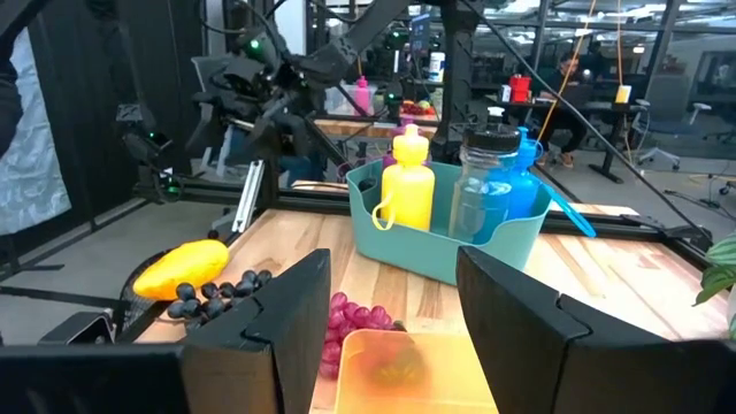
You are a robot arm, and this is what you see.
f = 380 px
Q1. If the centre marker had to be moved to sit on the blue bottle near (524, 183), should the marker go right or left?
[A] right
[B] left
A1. A

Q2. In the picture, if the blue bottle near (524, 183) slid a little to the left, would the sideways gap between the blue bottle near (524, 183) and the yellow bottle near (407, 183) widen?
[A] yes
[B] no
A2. B

